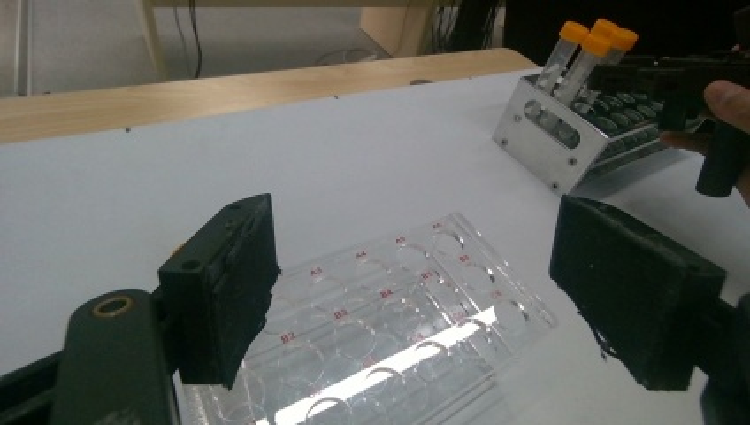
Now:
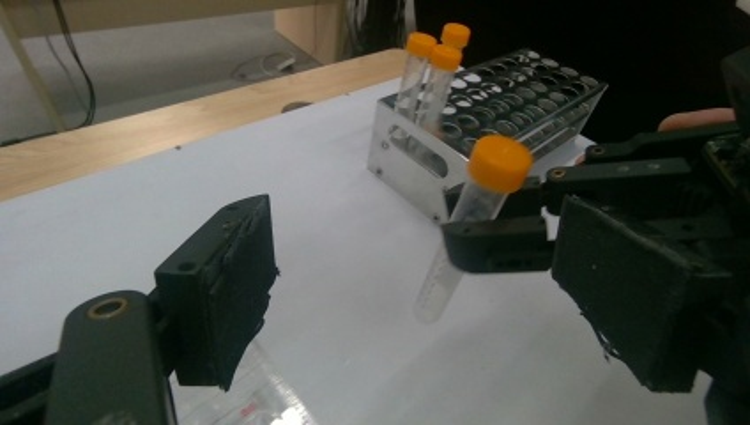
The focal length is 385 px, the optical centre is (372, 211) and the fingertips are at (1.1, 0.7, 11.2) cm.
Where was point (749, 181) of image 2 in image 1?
out of view
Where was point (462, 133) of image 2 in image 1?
[596, 113]
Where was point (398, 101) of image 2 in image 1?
[538, 81]
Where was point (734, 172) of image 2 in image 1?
out of view
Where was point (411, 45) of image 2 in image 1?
[566, 31]
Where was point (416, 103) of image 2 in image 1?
[554, 85]
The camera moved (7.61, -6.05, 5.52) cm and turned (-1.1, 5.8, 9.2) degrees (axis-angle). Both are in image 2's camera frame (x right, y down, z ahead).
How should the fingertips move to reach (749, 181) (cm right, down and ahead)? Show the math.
In image 1: out of view, so can't triangulate
Estimated depth ≈ 12.6 cm
Right of the camera = (x − centre x) × depth ÷ focal length = (749 − 372) × 12.6 ÷ 385 = 12.3 cm
Down from the camera = (y − centre y) × depth ÷ focal length = (181 − 211) × 12.6 ÷ 385 = -1.0 cm
Offset = (right, down, depth) − fingertips = (12.3, -1.0, 12.6) − (1.1, 0.7, 11.2) = (11.2, -1.7, 1.4) cm
Is that point where the fingertips would close? no
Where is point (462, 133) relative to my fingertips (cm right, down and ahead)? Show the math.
In image 1: (596, 113)
Lens distortion: small
Corrected for the turn = (596, 113) rotated by (1.1, -5.8, -9.2) degrees = (530, 80)
Parallax in x = 530 − 462 = 68 px
Pixels from centre = 530 − 372 = 158 px
Depth = (focal length × move right − pixels from centre × move ahead) ÷ parallax = (385 × 7.61 − 158 × 5.52) ÷ 68 = (2929.85 − 872.16) ÷ 68 = 2057.69 ÷ 68 = 30.3 cm
Right of the camera = (x − centre x) × depth ÷ focal length = (462 − 372) × 30.3 ÷ 385 = 7.1 cm
Down from the camera = (y − centre y) × depth ÷ focal length = (133 − 211) × 30.3 ÷ 385 = -6.1 cm
Offset = (right, down, depth) − fingertips = (7.1, -6.1, 30.3) − (1.1, 0.7, 11.2) = (6.0, -6.8, 19.1) cm
Is that point where the fingertips would close? no
